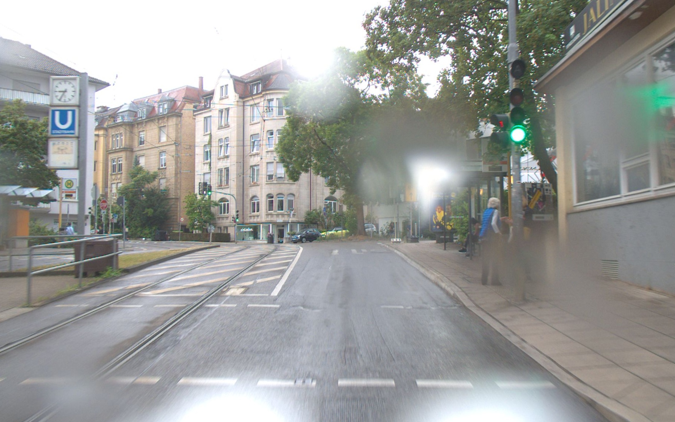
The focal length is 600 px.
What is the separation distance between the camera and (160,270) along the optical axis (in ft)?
52.1

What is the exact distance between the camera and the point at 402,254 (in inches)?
802

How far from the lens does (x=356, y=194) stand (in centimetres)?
4871

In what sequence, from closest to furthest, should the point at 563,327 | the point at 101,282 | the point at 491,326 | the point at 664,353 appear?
the point at 664,353
the point at 563,327
the point at 491,326
the point at 101,282

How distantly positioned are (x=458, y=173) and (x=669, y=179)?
7550 millimetres

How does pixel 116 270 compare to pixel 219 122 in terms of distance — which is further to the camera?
pixel 219 122

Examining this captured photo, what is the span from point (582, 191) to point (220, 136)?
68.6 meters

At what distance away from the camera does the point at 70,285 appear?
13.4 meters

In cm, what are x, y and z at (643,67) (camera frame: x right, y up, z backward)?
(532, 237, -1024)

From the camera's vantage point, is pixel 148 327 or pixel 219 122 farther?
pixel 219 122

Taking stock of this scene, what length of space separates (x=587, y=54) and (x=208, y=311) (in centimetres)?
821

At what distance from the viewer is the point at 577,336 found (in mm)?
7217

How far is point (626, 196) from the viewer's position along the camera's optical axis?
10804 mm

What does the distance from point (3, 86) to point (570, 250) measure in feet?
167

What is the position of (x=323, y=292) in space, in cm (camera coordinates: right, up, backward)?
(-28, -152, -1171)

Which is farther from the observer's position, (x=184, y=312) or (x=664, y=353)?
(x=184, y=312)

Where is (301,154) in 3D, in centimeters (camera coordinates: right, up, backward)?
(-350, 525, -5862)

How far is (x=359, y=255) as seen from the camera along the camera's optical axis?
68.0 feet

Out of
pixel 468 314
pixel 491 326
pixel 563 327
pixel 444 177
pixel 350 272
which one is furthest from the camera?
pixel 444 177

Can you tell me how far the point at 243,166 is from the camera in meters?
76.0

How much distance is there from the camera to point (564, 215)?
1345cm

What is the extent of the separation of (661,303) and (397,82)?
41111 mm

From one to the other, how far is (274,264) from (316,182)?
57108 millimetres
